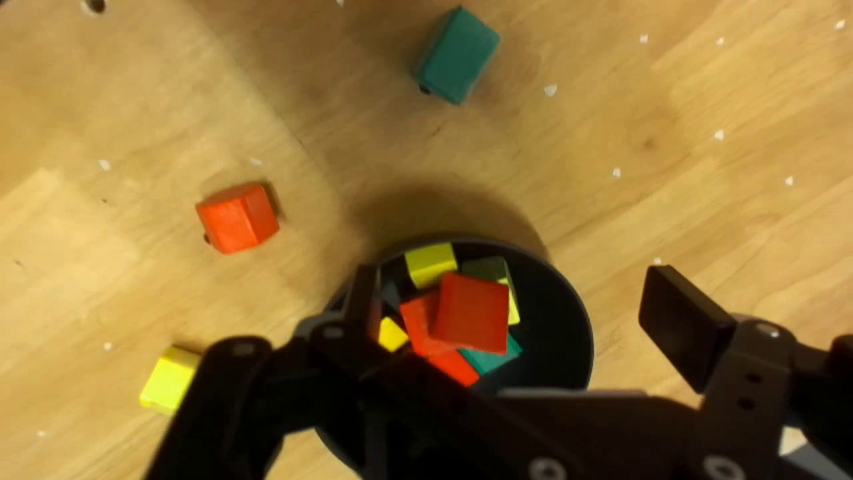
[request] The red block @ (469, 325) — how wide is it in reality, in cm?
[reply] The red block @ (469, 325): about 4.0 centimetres.
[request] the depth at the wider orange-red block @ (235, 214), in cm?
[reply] I'd say 26.1 centimetres.
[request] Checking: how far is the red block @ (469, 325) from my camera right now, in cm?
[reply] It's about 28.1 centimetres away.
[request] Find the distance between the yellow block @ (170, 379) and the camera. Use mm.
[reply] 295 millimetres from the camera.
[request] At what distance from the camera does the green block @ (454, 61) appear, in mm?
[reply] It's roughly 245 millimetres from the lens.
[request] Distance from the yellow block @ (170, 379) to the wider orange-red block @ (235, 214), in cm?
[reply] approx 11.6 centimetres
